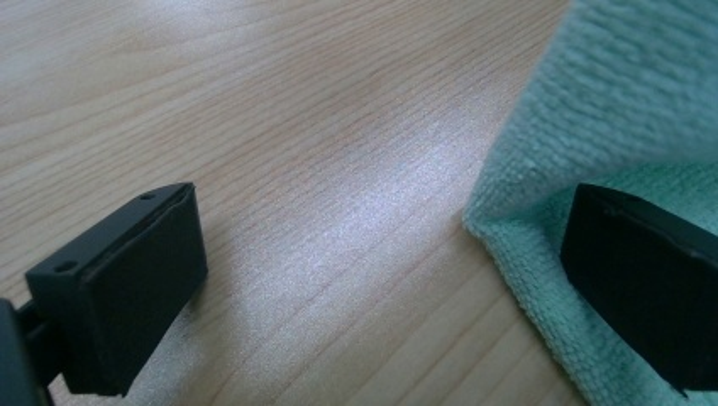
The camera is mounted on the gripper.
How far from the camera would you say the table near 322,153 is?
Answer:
10.9 centimetres.
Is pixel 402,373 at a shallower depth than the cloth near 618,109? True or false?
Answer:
False.
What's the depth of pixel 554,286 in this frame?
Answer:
8.1 centimetres.
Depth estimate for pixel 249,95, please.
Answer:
11.6 centimetres.
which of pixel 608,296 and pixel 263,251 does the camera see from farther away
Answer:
Pixel 263,251.
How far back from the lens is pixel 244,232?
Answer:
9.8 centimetres.
